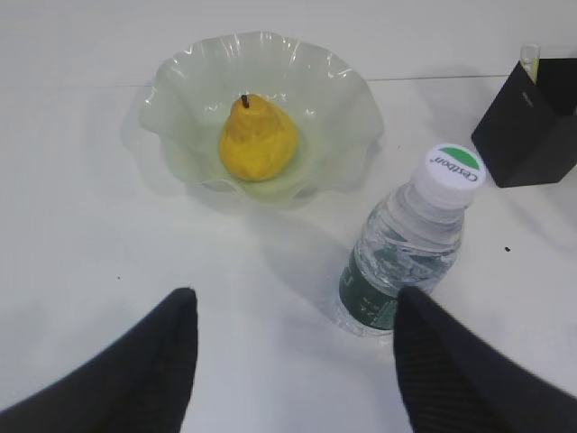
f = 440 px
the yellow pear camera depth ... 37 cm
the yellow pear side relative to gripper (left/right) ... Left
